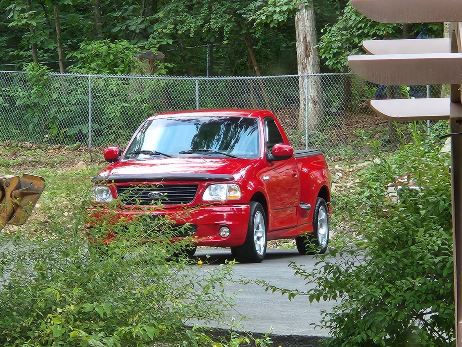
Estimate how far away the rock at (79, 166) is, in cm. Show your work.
Opposite edges: (73, 167), (86, 167)
Real span ≈ 29.5 cm
Span in the image = 86 − 73 = 13 px
Focal length ≈ 1590 px
Depth = focal length × real span ÷ span in the image = 1590 × 29.5 ÷ 13 = 3608.1 cm
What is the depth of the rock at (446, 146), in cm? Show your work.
Opposite edges: (450, 137), (442, 152)
Real span ≈ 17.1 cm
Span in the image = √((450 − 442)² + (152 − 137)²) = 17 px
Depth = focal length × real span ÷ span in the image = 1590 × 17.1 ÷ 17 = 1599.4 cm
